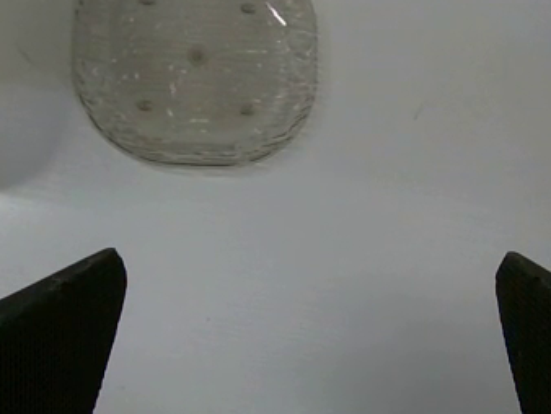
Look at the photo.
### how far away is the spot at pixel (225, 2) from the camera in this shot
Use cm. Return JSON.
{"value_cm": 39.7}

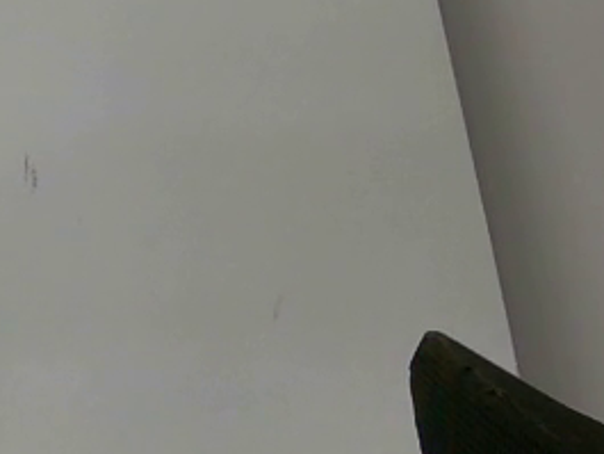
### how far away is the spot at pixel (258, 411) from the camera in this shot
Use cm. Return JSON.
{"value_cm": 40.0}

